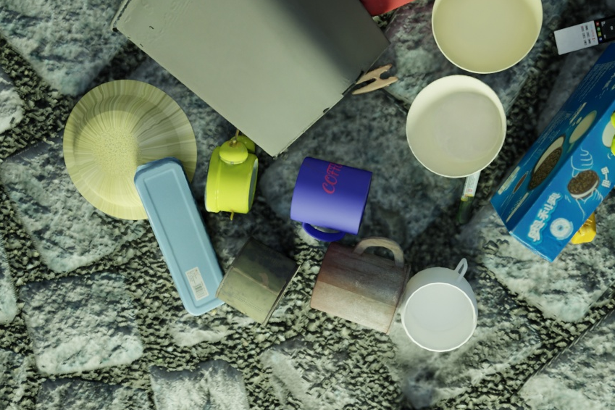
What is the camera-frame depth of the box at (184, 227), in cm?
86.1
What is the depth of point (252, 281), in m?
0.802
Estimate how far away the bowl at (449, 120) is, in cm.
77.7
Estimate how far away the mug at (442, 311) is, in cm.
82.3
